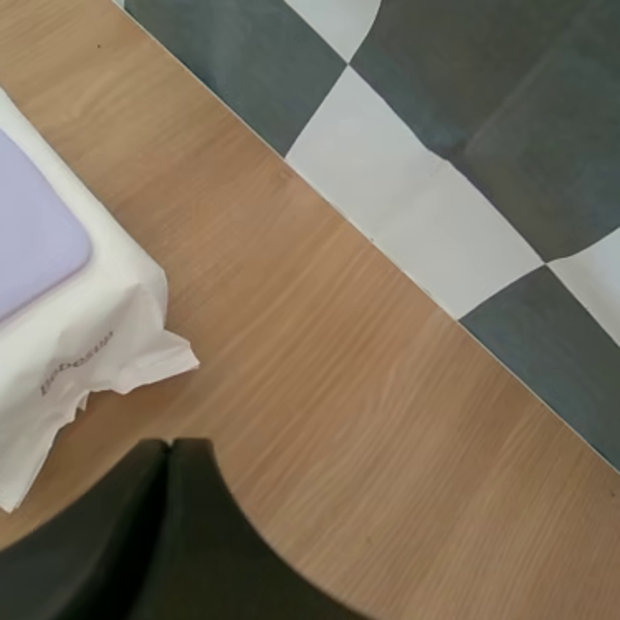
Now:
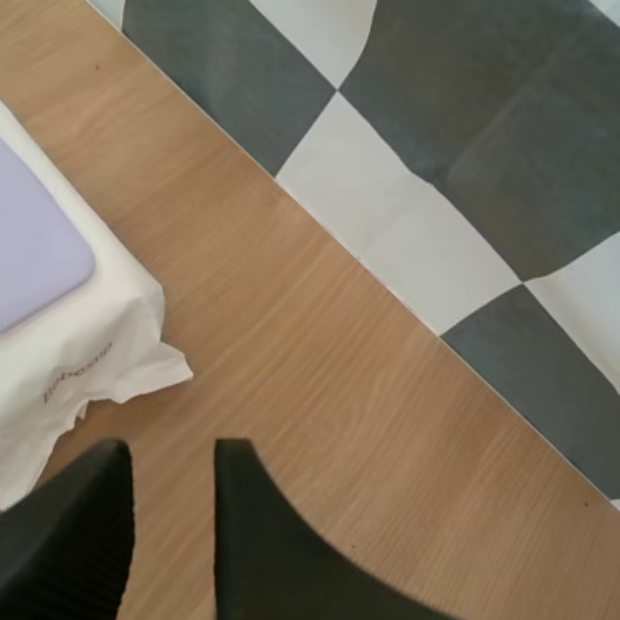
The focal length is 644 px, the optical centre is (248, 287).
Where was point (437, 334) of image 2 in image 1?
[455, 319]
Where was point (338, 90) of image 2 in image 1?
[348, 63]
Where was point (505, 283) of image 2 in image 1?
[526, 264]
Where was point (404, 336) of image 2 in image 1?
[420, 320]
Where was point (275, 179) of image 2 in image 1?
[284, 159]
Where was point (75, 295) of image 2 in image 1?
[72, 283]
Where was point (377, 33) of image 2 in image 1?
[389, 0]
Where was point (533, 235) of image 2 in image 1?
[557, 213]
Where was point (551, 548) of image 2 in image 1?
[576, 539]
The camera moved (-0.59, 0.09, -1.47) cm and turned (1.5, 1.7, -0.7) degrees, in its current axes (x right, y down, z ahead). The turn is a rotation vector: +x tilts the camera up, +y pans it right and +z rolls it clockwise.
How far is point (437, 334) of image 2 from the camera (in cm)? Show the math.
In image 1: (455, 319)
Lens distortion: small
Without the rotation = (455, 319) rotated by (-1.5, -1.7, 0.7) degrees = (434, 338)
Disparity in y = 338 - 334 = 4 px, too small to triangulate
Depth ≈ 43.4 cm
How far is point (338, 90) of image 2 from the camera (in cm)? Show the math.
In image 1: (348, 63)
Lens distortion: small
Without the rotation = (348, 63) rotated by (-1.5, -1.7, 0.7) degrees = (330, 84)
Disparity in x = 330 - 338 = -8 px, too small to triangulate
Depth ≈ 37.7 cm
